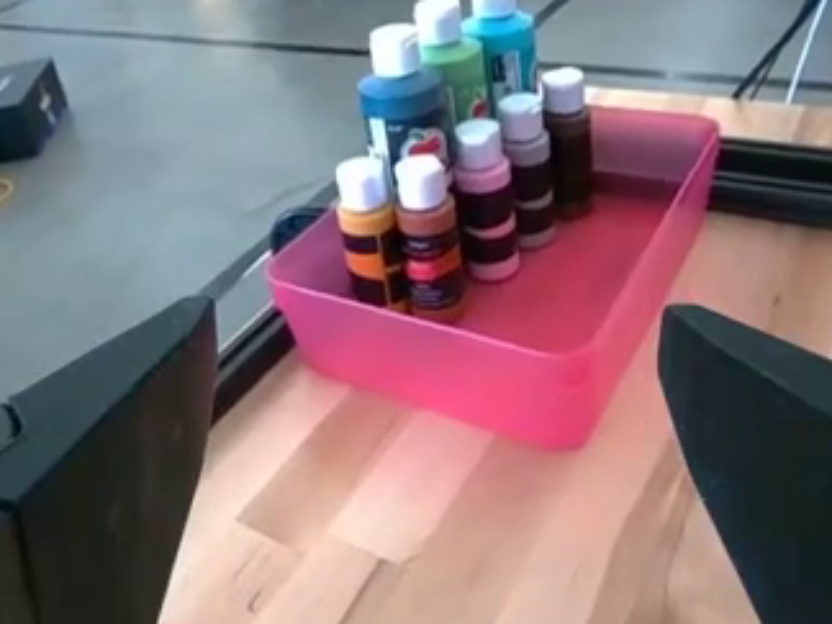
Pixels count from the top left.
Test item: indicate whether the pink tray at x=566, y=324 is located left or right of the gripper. right
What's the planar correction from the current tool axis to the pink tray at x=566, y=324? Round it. right by 4 inches / down by 7 inches
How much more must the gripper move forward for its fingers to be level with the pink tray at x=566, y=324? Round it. 13 inches
